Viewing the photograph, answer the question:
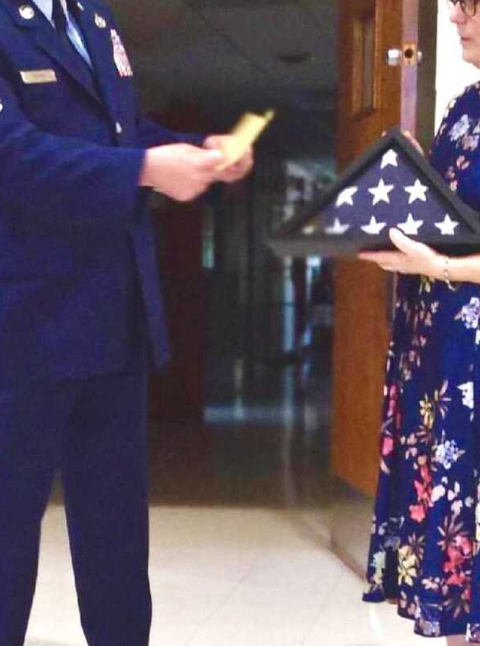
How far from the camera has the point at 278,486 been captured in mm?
4183

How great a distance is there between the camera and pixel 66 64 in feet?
5.48

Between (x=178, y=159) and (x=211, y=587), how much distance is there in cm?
169

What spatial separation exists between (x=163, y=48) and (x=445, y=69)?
135cm

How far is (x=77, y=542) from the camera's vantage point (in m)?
1.91

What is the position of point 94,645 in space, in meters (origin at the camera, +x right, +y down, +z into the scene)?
(-0.25, 0.55, 1.94)

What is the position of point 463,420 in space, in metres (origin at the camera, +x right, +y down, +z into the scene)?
(0.35, 0.15, 1.72)

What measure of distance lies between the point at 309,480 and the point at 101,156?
9.68 ft

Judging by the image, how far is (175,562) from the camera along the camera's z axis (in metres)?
3.11

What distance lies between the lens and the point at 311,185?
905 millimetres

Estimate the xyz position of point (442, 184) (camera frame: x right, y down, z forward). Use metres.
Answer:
(0.27, -0.18, 1.47)

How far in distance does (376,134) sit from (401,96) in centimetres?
24

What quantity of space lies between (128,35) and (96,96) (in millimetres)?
2716

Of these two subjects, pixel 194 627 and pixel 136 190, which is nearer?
pixel 136 190

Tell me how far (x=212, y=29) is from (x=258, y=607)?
1348 mm

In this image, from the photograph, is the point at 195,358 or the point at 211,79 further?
the point at 195,358

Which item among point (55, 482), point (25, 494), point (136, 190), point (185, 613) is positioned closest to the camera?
point (136, 190)

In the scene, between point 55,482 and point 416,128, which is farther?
point 55,482

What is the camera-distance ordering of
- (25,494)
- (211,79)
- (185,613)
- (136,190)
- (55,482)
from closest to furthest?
(136,190)
(25,494)
(211,79)
(185,613)
(55,482)

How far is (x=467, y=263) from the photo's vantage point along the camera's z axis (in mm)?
1610

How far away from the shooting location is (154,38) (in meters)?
4.48

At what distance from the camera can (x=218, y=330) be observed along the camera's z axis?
6639mm

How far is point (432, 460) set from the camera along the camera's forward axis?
5.78ft
